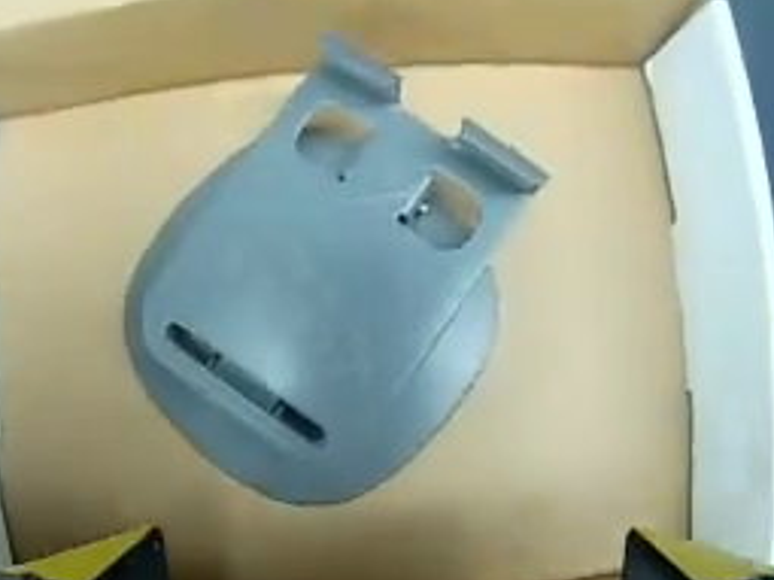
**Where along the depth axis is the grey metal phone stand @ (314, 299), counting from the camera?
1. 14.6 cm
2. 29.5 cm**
1

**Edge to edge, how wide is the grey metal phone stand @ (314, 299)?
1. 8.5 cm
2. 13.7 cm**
1

